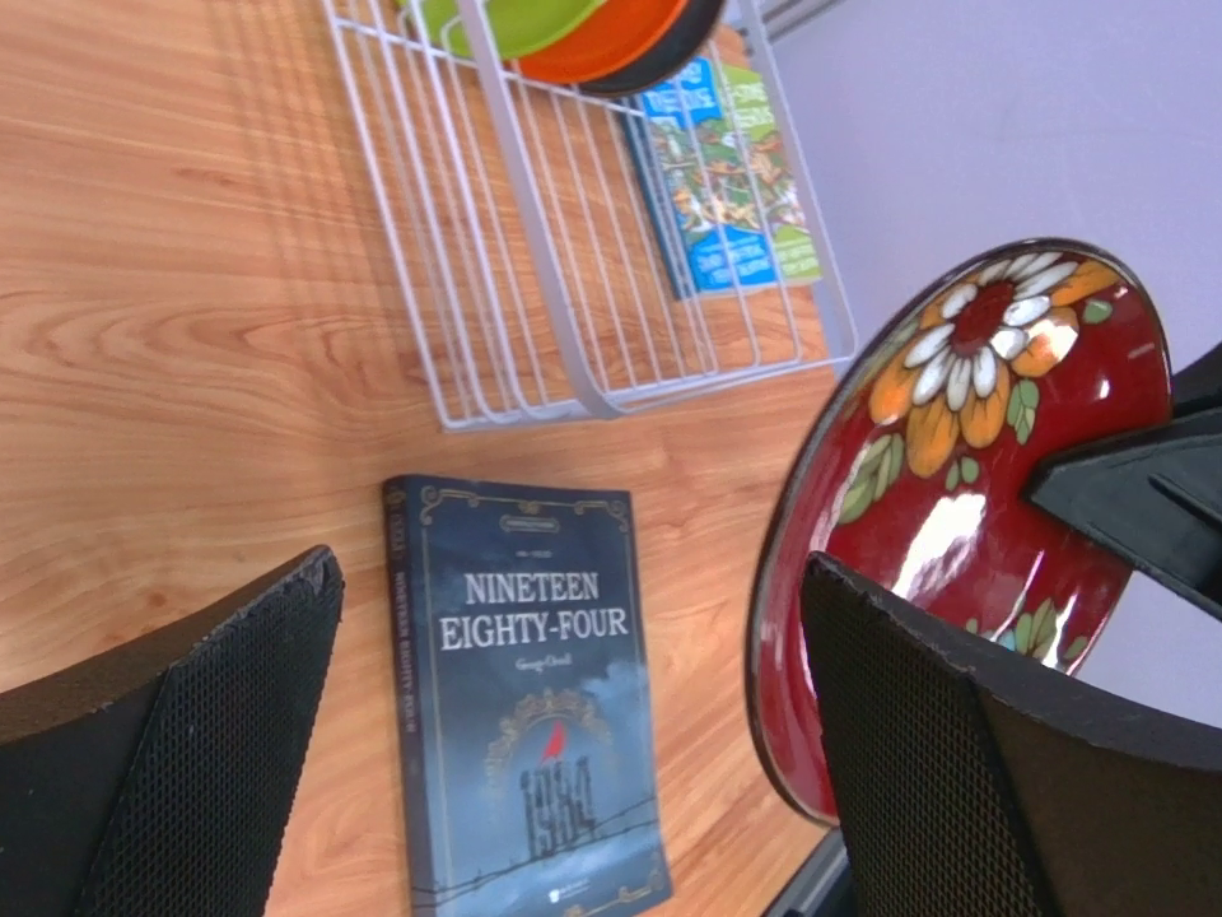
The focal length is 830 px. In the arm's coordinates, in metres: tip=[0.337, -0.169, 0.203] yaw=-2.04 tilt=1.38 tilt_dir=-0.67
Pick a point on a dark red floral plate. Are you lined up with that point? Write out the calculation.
Dark red floral plate: at (1013, 367)
Where the gripper would land, going straight down: (133, 682)
Offset right in the picture ≈ 0.094 m
Offset up in the picture ≈ 0.061 m
Picture right, in the arm's axes = (cos(yaw), sin(yaw)) = (cos(-2.04), sin(-2.04)) = (-0.452, -0.892)
Picture up, in the arm's axes = (-sin(yaw), cos(yaw)) = (0.892, -0.452)
Move = offset right * picture right + offset up * picture up = 0.094 * (-0.452, -0.892) + 0.061 * (0.892, -0.452) = (0.012, -0.111) m
New position = tip + move = (0.337, -0.169) + (0.012, -0.111) = (0.349, -0.280) m
Distance to move = sqrt(0.012^2 + (-0.111)^2) = 0.112 m
Lined up (within 0.02 m)? 0.112 >= 0.02, so no
